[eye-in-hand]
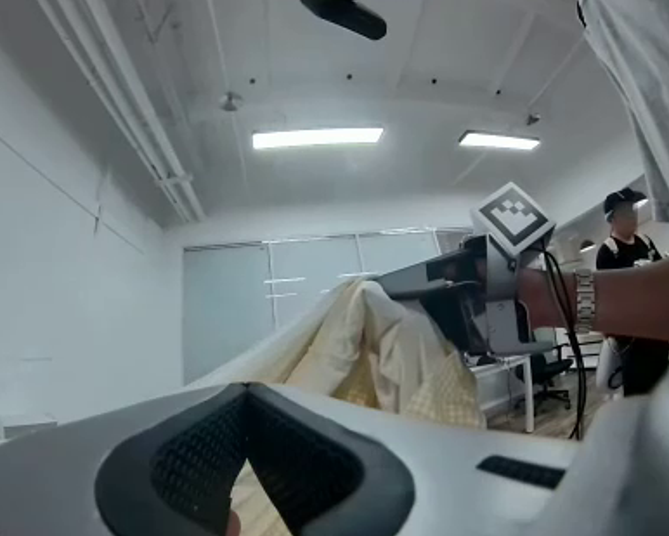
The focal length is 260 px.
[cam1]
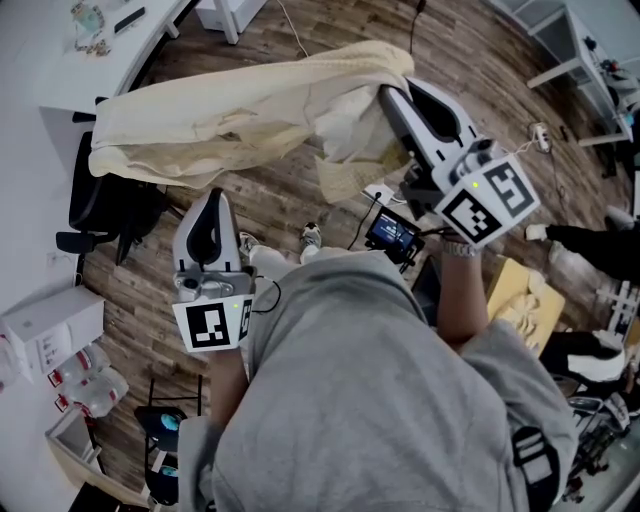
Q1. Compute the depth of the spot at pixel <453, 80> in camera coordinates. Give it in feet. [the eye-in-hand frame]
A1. 9.5 feet

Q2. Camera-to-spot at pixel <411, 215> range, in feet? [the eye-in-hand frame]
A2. 12.3 feet

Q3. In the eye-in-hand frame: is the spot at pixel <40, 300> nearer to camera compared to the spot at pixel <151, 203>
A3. yes

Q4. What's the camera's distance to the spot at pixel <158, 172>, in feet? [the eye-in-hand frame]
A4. 6.3 feet

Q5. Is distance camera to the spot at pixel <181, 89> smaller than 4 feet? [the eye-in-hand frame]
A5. no

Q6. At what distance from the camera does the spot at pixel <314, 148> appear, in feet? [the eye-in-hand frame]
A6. 10.7 feet

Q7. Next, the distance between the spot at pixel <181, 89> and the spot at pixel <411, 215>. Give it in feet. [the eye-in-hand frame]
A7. 10.8 feet

